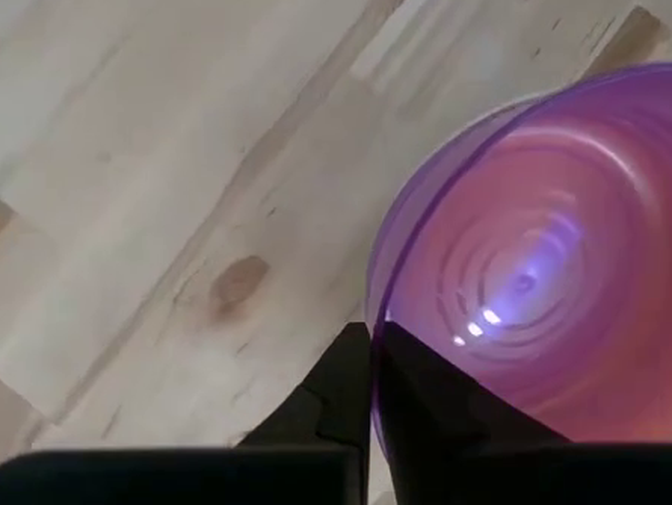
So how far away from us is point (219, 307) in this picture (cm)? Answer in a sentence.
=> The camera depth at point (219, 307) is 22.6 centimetres.
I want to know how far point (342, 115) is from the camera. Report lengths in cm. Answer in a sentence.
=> From the viewpoint of this photo, point (342, 115) is 23.5 centimetres away.
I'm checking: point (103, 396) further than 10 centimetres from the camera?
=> yes
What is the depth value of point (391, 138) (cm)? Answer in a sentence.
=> The camera is separated from point (391, 138) by 23.5 centimetres.
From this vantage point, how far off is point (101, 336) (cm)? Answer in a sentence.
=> The distance between the lens and point (101, 336) is 22.3 centimetres.
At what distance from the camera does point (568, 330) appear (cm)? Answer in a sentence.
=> From the viewpoint of this photo, point (568, 330) is 15.8 centimetres away.
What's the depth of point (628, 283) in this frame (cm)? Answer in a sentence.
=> Point (628, 283) has a depth from the camera of 15.7 centimetres.
